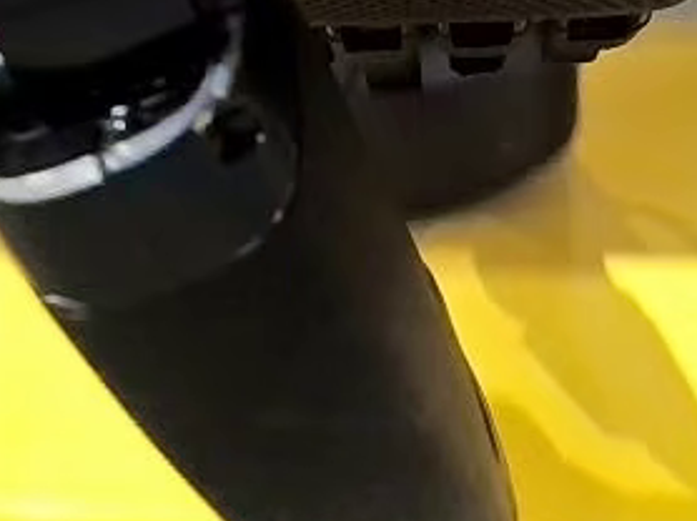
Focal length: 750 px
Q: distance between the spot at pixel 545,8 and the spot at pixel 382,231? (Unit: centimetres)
3.2 cm
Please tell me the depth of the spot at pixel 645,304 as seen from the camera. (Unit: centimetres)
17.2 cm
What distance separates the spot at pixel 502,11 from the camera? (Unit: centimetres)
7.7 cm
